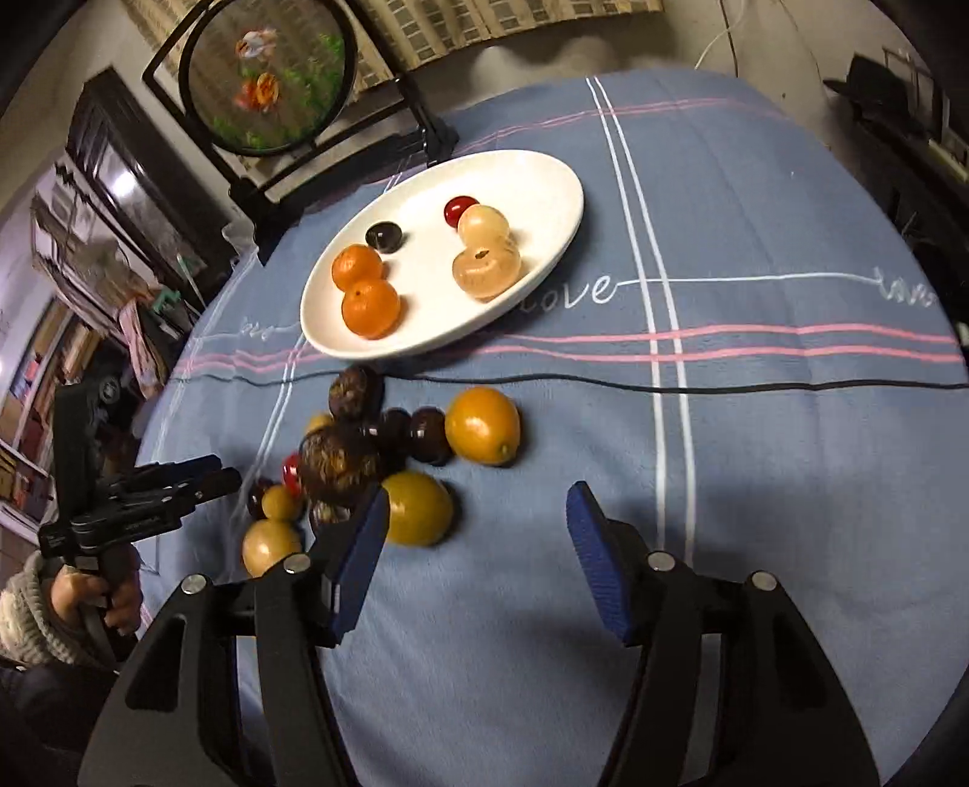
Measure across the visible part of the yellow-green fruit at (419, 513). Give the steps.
Real size ~ 3.8 cm
Opposite edges: (415, 470), (423, 547)
Size in pixels = sqrt((423 - 415)**2 + (547 - 470)**2) = 77 px
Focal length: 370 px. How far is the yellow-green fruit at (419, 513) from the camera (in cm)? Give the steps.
Distance from the camera = focal length * real size / size in pixels = 370 * 3.8 / 77 = 18.3 cm
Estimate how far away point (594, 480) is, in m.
0.162
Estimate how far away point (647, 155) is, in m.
0.254
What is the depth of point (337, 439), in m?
0.182
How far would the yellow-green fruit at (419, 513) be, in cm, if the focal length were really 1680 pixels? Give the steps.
Distance from the camera = focal length * real size / size in pixels = 1680 * 3.8 / 77 = 82.9 cm
